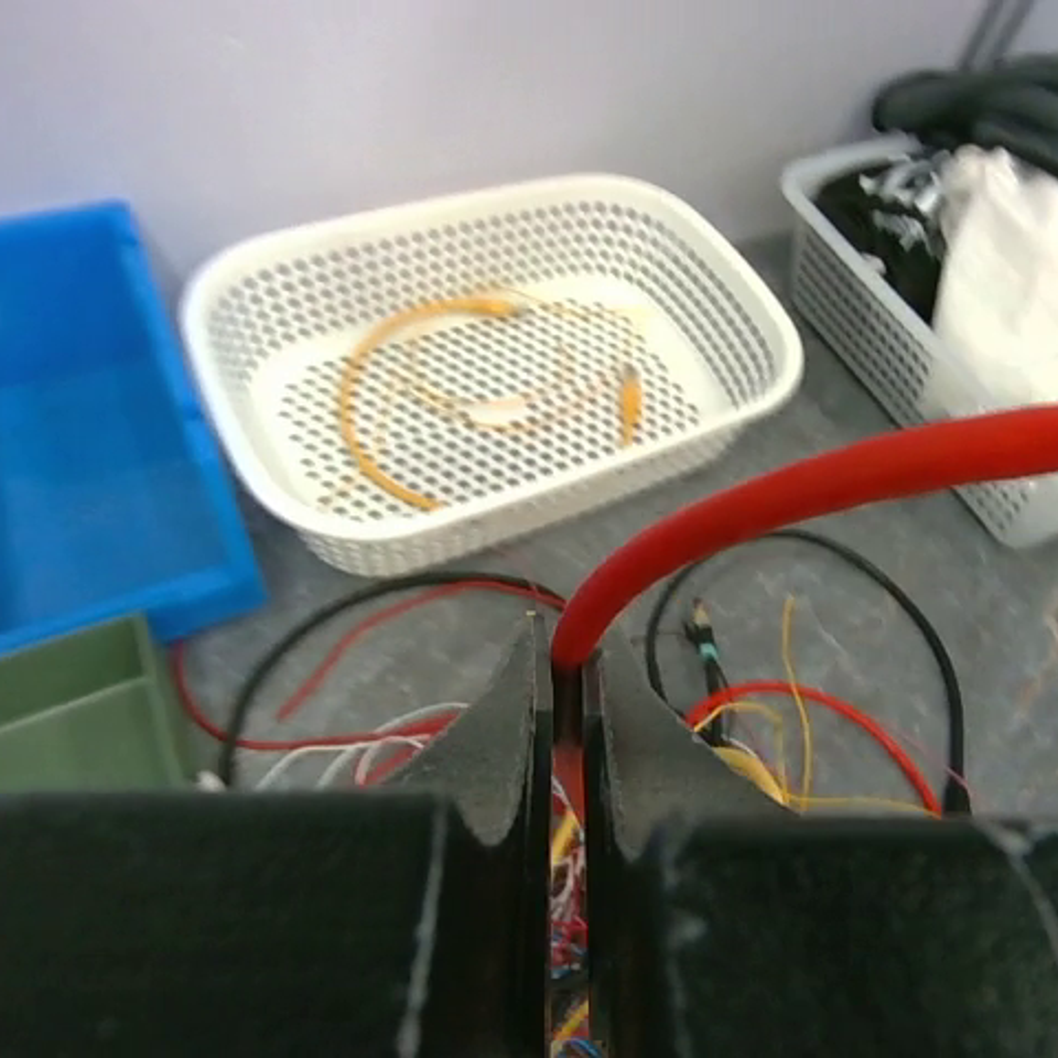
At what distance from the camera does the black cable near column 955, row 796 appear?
488 mm

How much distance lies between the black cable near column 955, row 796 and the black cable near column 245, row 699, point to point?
396 mm

